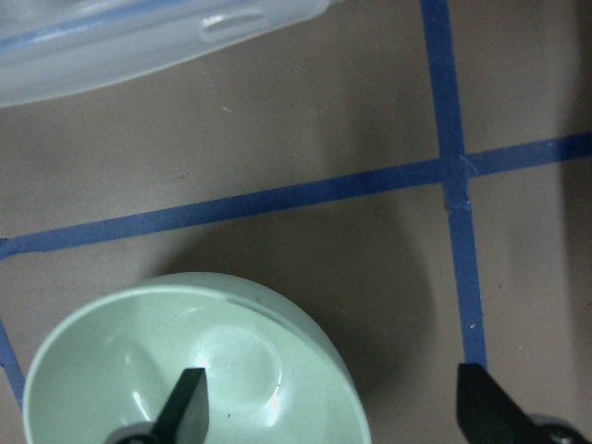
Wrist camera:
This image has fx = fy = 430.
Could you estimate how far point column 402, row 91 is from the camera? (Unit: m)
0.172
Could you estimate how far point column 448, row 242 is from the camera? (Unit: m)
0.187
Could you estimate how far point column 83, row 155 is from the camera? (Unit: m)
0.193
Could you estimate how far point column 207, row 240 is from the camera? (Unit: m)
0.198
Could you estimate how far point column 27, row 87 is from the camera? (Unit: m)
0.125
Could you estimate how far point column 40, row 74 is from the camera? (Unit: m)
0.117
